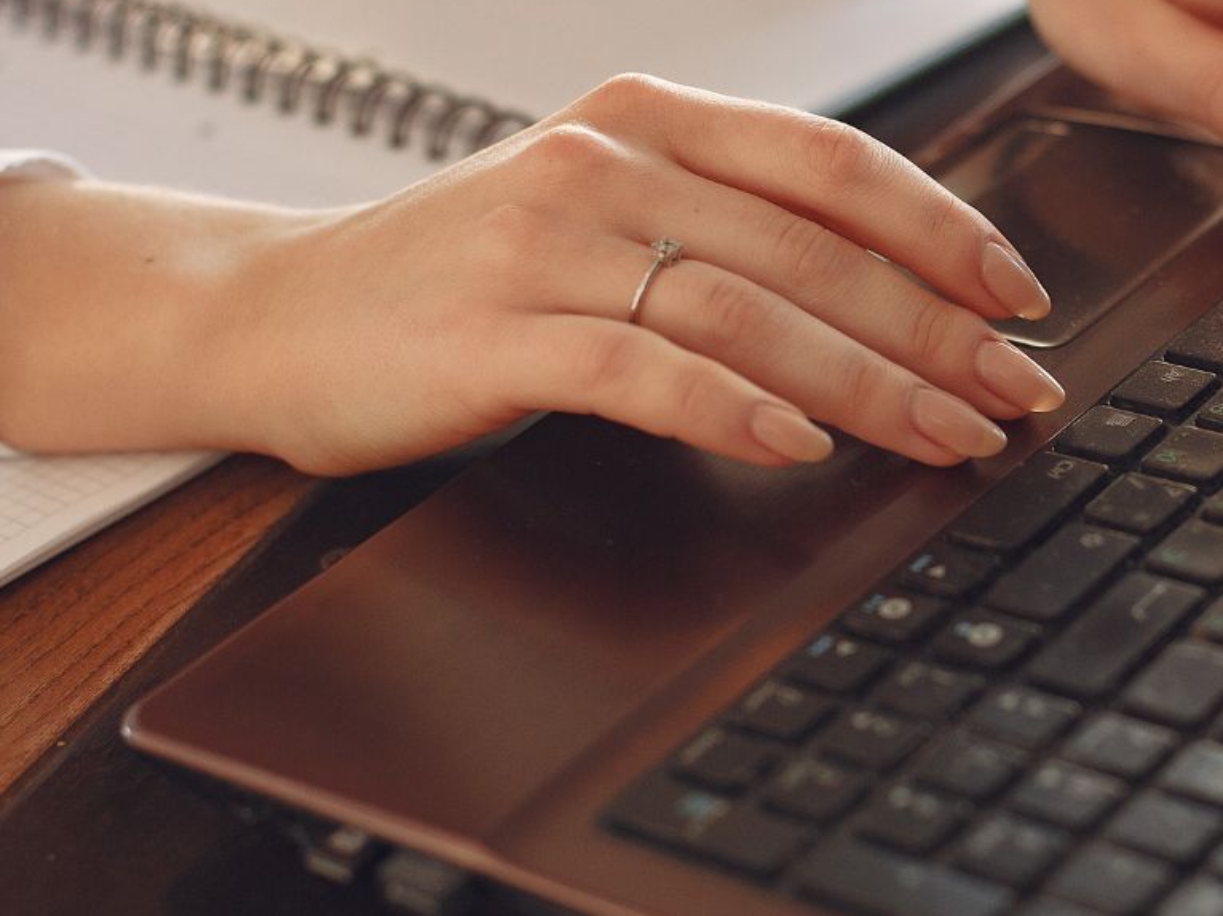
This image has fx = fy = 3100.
Give me the range from the camera to the keyboard key seen at (902, 889). Reply in plain English.
Answer: The scene depth at the keyboard key seen at (902, 889) is 46.6 centimetres.
